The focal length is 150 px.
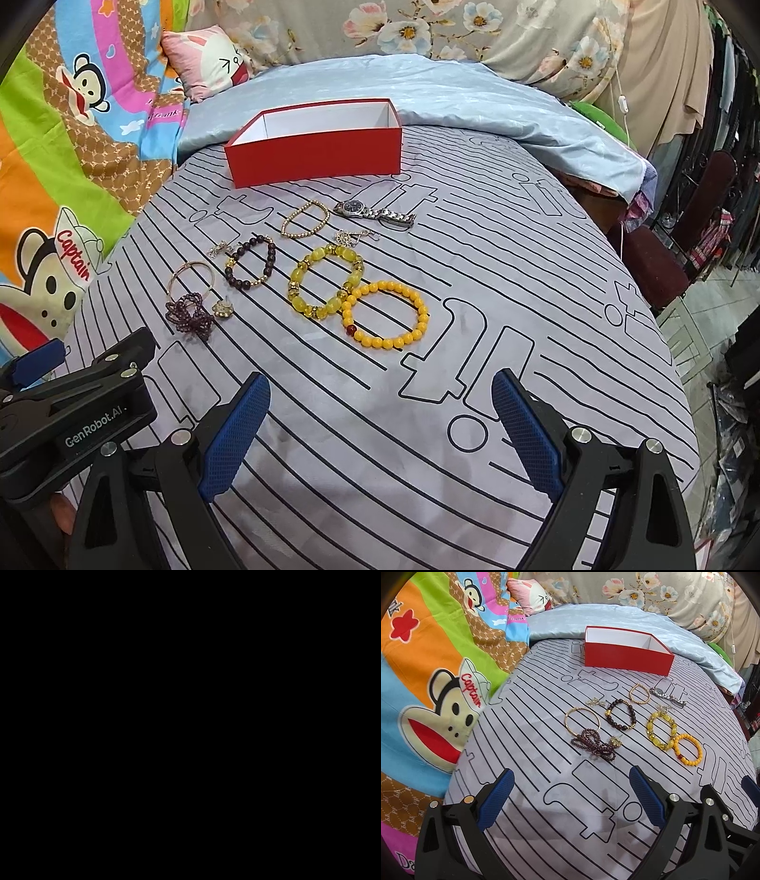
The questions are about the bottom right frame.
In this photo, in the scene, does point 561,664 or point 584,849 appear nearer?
point 584,849

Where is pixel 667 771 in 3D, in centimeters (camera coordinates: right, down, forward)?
(13.9, 6.5, 16.9)

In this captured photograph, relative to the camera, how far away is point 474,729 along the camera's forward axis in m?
0.232

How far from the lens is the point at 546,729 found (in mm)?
227

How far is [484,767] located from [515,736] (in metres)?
0.071

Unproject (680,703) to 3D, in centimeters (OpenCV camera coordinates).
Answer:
(23.8, -4.9, 24.5)

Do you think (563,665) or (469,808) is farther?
(563,665)

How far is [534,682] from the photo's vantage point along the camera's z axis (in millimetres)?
303

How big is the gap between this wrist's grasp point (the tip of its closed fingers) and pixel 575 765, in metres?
0.060

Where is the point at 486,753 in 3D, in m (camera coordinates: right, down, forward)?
(-0.134, 0.043, 0.200)

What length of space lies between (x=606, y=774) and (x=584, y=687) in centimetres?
17.4

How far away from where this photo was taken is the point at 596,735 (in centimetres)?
21.4

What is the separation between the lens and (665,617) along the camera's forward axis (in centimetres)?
78.0

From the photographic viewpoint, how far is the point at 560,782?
175mm

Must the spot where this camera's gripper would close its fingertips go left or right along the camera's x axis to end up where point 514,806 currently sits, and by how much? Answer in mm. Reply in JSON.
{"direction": "left", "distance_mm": 70}

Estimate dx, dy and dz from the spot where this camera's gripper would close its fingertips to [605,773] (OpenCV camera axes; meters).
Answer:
(0.045, 0.027, 0.048)

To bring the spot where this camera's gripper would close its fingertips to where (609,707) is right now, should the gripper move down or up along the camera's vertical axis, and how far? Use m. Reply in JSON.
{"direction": "up", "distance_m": 0.065}

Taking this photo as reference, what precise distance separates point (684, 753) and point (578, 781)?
0.180 metres

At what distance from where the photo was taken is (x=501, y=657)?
41.8 centimetres

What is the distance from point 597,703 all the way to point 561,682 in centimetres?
9.4

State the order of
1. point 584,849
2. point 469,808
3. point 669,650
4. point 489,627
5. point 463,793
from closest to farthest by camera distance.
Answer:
point 469,808 → point 584,849 → point 463,793 → point 669,650 → point 489,627

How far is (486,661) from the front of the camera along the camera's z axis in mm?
312

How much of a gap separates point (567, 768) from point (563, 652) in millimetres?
344

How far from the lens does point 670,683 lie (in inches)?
11.31

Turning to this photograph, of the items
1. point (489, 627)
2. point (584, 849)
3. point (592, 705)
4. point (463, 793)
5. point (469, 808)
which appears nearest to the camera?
point (469, 808)

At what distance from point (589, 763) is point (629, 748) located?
2.51 inches
